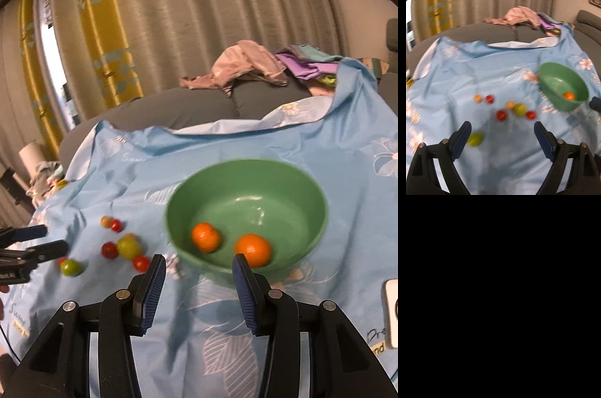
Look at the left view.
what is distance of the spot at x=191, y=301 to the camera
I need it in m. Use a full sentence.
From where the picture was taken, the spot at x=191, y=301 is about 0.209 metres away.
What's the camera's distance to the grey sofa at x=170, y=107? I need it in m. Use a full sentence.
The z-distance from the camera to the grey sofa at x=170, y=107 is 0.588 metres.
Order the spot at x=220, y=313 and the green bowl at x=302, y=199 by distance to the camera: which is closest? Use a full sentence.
From the camera's viewpoint, the closer of the spot at x=220, y=313 and the green bowl at x=302, y=199 is the spot at x=220, y=313.
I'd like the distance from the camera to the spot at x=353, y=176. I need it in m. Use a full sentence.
In this image, the depth of the spot at x=353, y=176 is roughly 0.326 metres.
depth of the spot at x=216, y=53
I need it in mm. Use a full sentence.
Seen from the camera, the spot at x=216, y=53 lies at a depth of 799 millimetres.
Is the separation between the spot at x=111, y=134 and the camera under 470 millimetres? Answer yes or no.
No.
